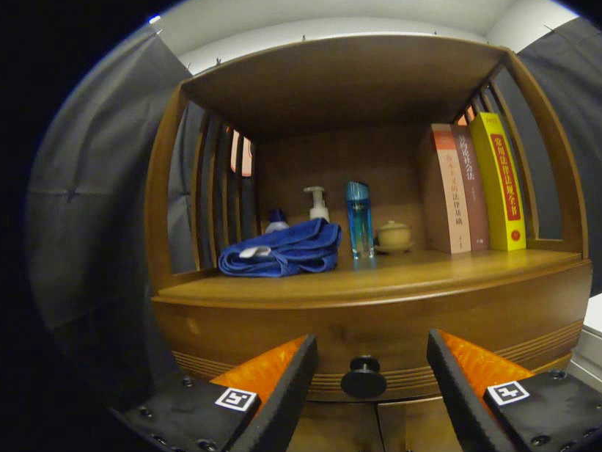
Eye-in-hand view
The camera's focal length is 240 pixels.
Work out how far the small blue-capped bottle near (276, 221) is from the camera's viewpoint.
Approximately 64.7 cm

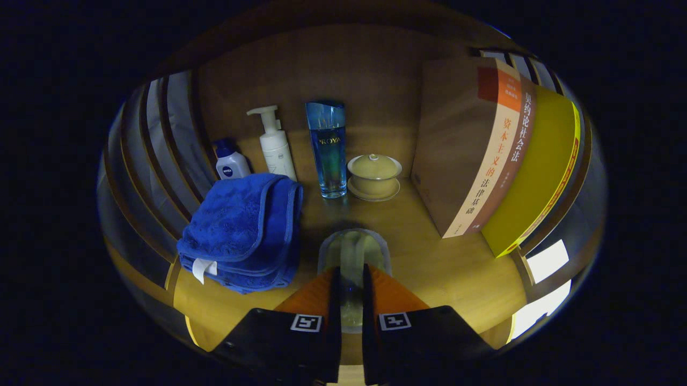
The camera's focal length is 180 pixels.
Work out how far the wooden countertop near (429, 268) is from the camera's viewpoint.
Approximately 19.6 cm

